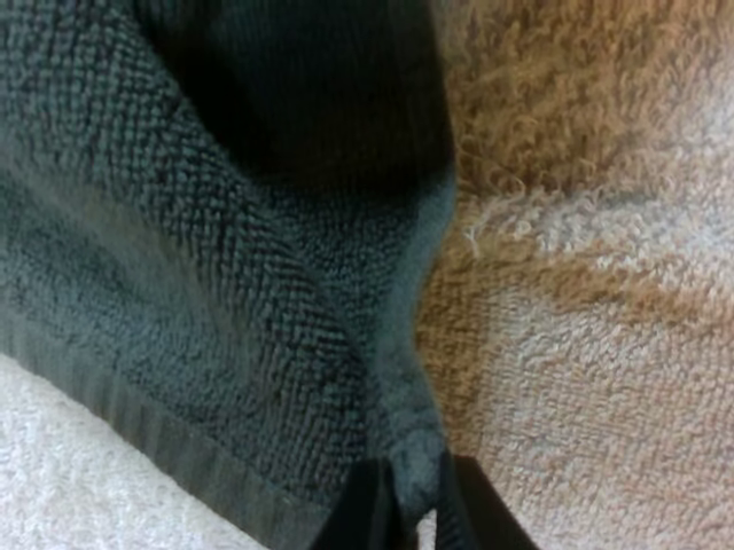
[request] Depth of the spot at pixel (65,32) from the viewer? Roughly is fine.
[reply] Approximately 14cm.
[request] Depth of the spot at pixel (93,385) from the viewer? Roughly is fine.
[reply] Approximately 17cm.
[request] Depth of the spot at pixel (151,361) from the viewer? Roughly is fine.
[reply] Approximately 16cm.
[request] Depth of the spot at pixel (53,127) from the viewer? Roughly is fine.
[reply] Approximately 14cm.
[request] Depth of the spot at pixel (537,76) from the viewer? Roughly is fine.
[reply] Approximately 15cm.
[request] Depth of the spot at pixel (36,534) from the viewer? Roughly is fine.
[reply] Approximately 18cm.
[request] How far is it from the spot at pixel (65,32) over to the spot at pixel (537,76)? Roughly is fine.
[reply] Approximately 10cm.
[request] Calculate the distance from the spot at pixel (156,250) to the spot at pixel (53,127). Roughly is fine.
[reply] Approximately 3cm.
